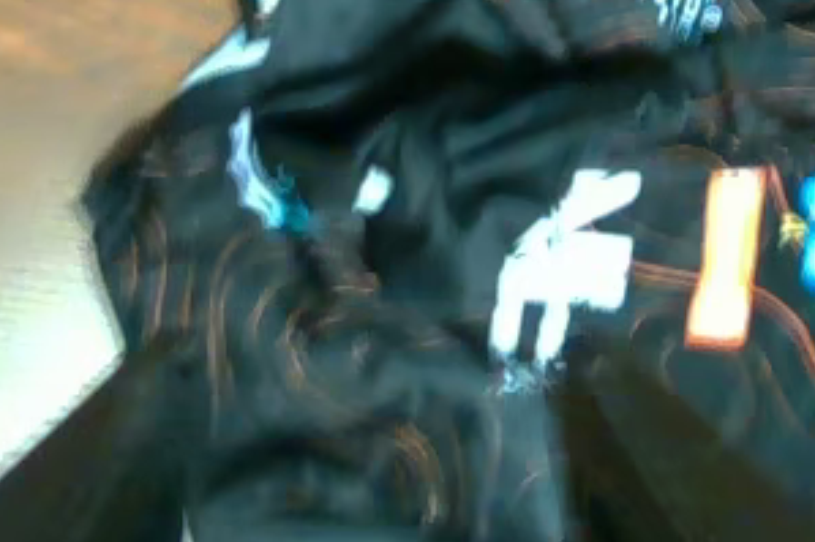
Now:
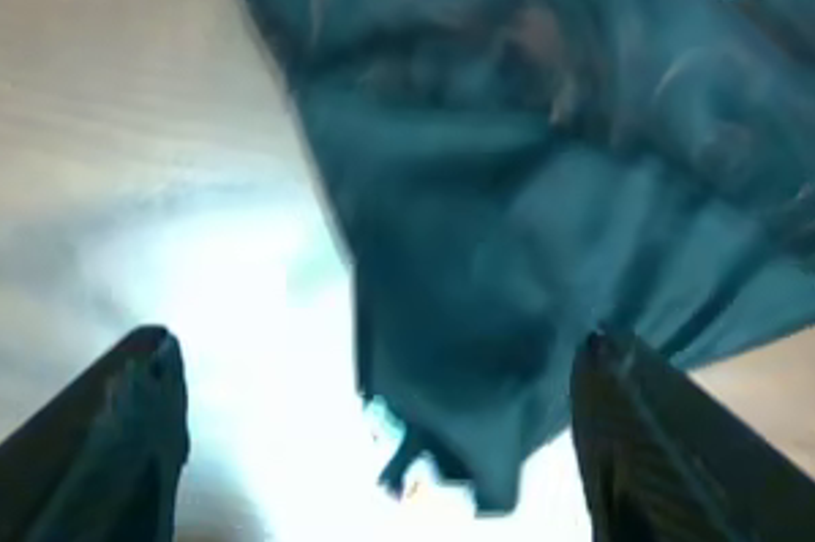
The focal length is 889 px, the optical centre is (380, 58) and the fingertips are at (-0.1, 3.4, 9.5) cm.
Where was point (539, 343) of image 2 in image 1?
out of view
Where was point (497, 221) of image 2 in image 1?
out of view
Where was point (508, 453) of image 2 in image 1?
out of view
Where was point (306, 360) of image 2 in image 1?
out of view
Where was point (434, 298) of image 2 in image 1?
out of view
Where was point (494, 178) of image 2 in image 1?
out of view
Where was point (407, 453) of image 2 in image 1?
out of view
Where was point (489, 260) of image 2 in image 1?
out of view
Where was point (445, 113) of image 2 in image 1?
[328, 525]
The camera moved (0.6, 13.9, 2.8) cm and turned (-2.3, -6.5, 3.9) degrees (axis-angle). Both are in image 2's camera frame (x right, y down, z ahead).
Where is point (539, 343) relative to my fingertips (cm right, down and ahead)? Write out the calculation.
In image 1: out of view, so can't triangulate
Estimated depth ~ 28.3 cm
Right of the camera = (x - centre x) * depth / focal length = (539 - 380) * 28.3 / 889 = 5.1 cm
Down from the camera = (y - centre y) * depth / focal length = (343 - 58) * 28.3 / 889 = 9.1 cm
From the fingertips = (right, down, depth) - fingertips = (5.1, 9.1, 28.3) - (-0.1, 3.4, 9.5) = (5.2, 5.7, 18.8) cm
Would closing now pinch that exact spot? no
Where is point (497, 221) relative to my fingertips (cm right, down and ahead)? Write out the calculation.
In image 1: out of view, so can't triangulate
Estimated depth ~ 29.4 cm
Right of the camera = (x - centre x) * depth / focal length = (497 - 380) * 29.4 / 889 = 3.9 cm
Down from the camera = (y - centre y) * depth / focal length = (221 - 58) * 29.4 / 889 = 5.4 cm
From the fingertips = (right, down, depth) - fingertips = (3.9, 5.4, 29.4) - (-0.1, 3.4, 9.5) = (4.0, 2.0, 19.9) cm
Would closing now pinch that exact spot? no
